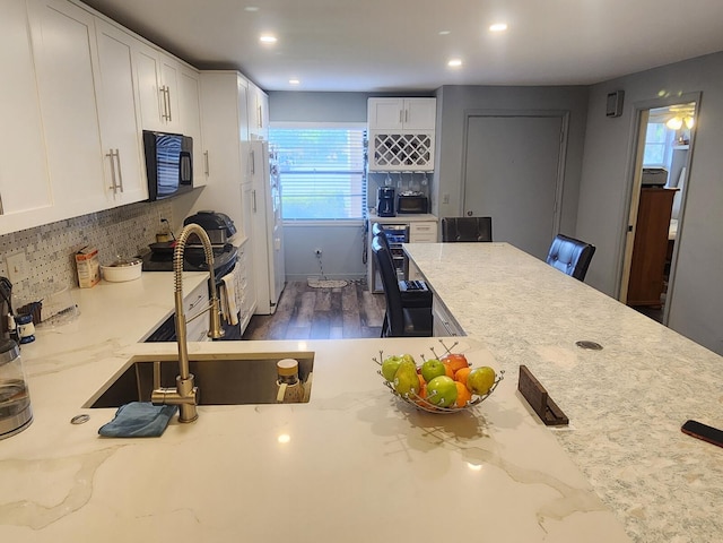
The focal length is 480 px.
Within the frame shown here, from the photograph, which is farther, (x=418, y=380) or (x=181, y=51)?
(x=181, y=51)

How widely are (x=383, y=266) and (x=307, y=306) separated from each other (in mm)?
2441

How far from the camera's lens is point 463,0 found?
2318 mm

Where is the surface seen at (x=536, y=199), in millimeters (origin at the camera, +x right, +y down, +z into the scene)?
(2012, -827, 5492)

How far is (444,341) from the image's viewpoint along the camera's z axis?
1.79 meters

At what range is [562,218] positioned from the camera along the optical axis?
546 centimetres

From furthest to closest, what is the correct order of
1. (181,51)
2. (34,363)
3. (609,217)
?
(609,217)
(181,51)
(34,363)

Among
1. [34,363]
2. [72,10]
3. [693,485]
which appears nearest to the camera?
[693,485]

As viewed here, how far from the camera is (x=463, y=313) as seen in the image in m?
2.14

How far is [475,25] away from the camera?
9.04 feet

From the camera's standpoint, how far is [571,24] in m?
2.71

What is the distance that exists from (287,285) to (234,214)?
2.01 meters

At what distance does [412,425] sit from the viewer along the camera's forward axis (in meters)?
1.19

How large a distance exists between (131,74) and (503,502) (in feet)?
9.09

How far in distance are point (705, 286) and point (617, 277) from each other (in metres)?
1.17

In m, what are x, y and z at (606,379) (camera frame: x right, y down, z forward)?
(0.79, 0.35, 1.53)

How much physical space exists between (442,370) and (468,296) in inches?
49.8

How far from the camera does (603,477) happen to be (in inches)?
42.4

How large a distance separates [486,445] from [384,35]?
8.75 feet

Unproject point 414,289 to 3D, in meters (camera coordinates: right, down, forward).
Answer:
(0.36, 0.12, 3.23)

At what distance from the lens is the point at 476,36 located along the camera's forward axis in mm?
3012

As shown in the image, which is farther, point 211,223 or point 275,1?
point 211,223

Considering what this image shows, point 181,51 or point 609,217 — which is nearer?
point 181,51
